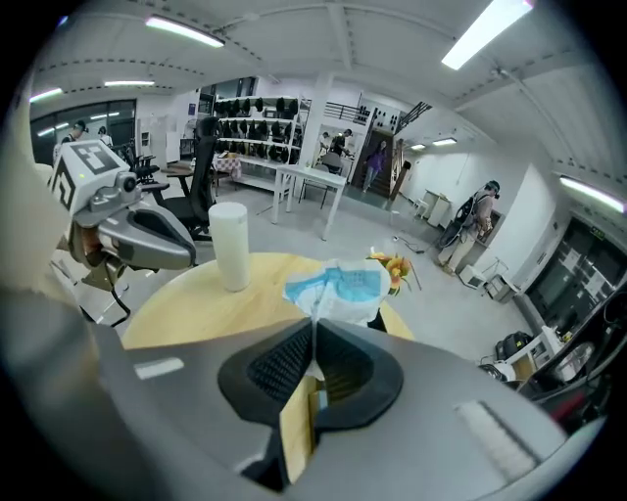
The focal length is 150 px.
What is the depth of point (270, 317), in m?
0.262
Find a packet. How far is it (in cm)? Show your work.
Pixel: (338, 289)
Edge pixels: (282, 293), (388, 293)
Apparent size = 388 - 282 = 106 px
Real size ≈ 8.8 cm
Distance from the camera = focal length · real size / apparent size = 150 · 8.8 / 106 = 12.5 cm
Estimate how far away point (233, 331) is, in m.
0.220
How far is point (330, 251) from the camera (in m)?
1.781
